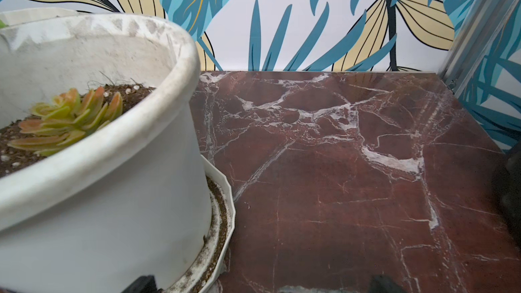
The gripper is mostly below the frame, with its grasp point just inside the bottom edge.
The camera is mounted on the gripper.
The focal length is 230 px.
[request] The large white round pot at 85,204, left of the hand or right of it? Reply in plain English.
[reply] With respect to the fingers, the large white round pot at 85,204 is located on the left.
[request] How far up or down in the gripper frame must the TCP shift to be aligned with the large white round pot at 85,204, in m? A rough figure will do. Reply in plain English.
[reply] The TCP, moving up or down in the tool frame to center on the large white round pot at 85,204, needs to go 0.04 m up.
